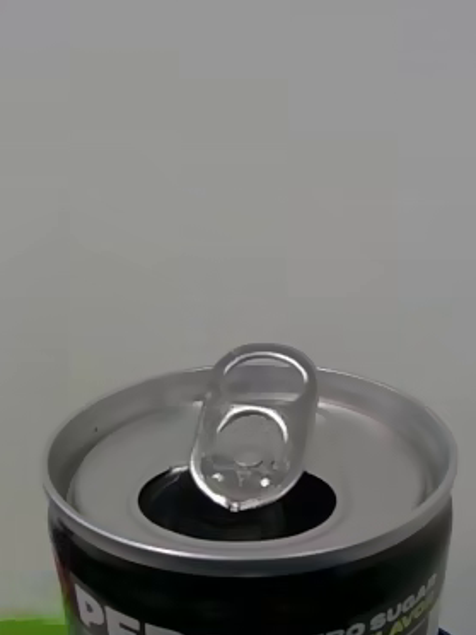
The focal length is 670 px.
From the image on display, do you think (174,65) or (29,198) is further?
(29,198)

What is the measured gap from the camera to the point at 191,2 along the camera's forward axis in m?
0.238

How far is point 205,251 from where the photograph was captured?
25.2 centimetres

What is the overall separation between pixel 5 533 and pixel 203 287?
7.81 inches

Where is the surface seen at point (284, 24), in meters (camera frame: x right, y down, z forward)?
(0.015, -0.093, 0.227)

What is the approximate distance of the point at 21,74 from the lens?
0.895 feet

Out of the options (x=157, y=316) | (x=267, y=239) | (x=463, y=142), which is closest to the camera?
(x=463, y=142)

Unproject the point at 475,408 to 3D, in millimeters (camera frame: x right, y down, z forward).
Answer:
(79, 30, 218)

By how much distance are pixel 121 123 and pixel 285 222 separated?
73mm

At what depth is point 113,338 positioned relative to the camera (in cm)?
28.2

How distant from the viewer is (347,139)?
0.227 m

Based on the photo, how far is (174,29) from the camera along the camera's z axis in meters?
0.242

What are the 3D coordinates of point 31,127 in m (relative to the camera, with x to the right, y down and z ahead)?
(-0.081, -0.073, 0.276)

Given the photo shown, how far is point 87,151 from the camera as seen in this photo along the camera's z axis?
266mm

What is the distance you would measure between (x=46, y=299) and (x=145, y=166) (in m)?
0.078

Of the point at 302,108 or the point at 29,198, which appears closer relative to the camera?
the point at 302,108

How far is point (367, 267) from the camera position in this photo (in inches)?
8.98

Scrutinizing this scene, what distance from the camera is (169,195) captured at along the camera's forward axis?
0.254 m

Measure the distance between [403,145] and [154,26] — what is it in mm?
96

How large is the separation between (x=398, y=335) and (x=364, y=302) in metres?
0.016

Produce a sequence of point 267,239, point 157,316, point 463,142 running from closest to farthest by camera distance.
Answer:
point 463,142 < point 267,239 < point 157,316

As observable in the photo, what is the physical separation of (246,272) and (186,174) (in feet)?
0.133

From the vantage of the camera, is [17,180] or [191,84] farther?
[17,180]
